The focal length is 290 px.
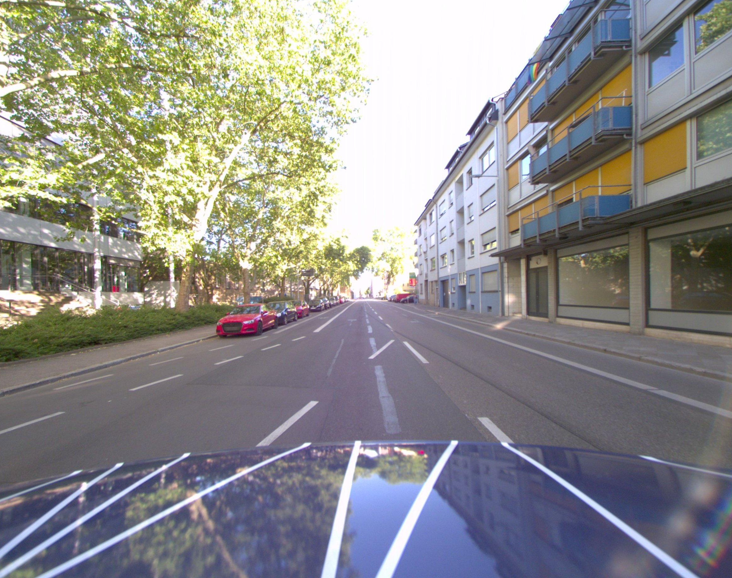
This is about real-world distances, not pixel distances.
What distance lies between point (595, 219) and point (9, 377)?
1629 centimetres

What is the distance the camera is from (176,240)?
12860 millimetres

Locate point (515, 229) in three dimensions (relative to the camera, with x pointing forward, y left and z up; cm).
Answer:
(1663, -845, 336)

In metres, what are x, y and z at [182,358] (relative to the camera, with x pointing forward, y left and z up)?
(8.65, 5.71, -2.16)

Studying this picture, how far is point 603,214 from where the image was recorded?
935 centimetres

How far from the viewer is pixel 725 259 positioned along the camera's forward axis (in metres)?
13.2

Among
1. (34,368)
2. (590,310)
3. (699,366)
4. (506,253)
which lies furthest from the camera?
(506,253)

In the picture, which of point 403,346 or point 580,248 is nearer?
point 403,346

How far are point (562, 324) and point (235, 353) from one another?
43.7 feet

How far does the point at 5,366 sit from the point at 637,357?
1553cm

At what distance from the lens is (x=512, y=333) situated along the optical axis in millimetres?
12274

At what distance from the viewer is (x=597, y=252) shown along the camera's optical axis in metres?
10.9

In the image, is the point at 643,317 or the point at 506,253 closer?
the point at 643,317

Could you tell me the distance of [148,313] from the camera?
12839 millimetres

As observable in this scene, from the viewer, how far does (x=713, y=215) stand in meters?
7.30

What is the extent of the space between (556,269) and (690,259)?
5.87 metres

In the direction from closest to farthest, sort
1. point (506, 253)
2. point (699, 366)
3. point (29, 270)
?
point (699, 366) → point (506, 253) → point (29, 270)

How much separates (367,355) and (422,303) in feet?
113

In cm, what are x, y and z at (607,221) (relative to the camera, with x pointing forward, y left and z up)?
(926, -757, 210)

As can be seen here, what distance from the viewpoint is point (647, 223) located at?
893cm

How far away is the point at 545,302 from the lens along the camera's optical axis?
1394 centimetres

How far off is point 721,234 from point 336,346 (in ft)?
35.3
